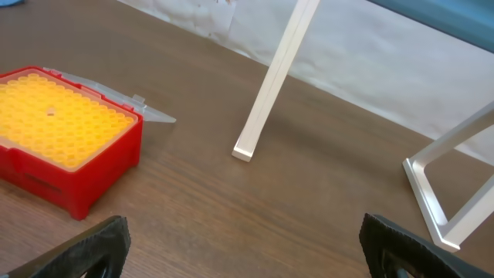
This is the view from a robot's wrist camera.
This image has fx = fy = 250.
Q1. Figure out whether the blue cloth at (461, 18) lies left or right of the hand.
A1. right

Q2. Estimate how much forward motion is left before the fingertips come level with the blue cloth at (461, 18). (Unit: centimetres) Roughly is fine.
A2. 19 cm

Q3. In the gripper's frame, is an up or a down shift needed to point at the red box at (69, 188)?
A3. down

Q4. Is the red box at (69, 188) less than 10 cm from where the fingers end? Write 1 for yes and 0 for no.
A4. 0

